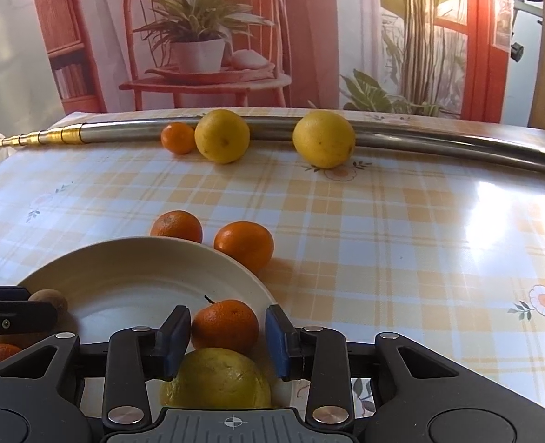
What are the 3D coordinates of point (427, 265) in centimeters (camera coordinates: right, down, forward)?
(11.0, 3.0, 22.8)

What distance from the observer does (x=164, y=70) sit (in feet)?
2.603

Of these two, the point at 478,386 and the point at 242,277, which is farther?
the point at 242,277

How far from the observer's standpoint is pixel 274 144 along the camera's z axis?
384mm

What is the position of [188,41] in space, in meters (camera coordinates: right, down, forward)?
(-0.188, -0.430, 0.731)

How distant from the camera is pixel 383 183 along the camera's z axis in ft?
1.020

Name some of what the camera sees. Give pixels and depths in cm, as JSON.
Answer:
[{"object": "cream bowl", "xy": [134, 246], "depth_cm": 21.9}, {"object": "stemmed tangerine", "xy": [225, 325], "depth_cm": 14.0}, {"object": "long metal pole", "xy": [431, 135], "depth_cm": 33.7}]

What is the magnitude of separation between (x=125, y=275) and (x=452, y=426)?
8.37 inches

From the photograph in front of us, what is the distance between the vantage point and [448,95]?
64.6cm

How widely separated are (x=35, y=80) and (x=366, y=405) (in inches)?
54.53

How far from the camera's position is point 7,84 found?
3.075 ft

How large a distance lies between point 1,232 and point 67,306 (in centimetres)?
17.7

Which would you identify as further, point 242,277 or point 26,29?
point 26,29

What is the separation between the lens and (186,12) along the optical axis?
684 millimetres

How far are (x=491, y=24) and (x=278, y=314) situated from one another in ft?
2.461

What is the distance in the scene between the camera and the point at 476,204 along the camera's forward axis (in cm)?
27.9

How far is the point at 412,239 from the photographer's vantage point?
0.818ft

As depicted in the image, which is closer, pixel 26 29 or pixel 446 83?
pixel 446 83
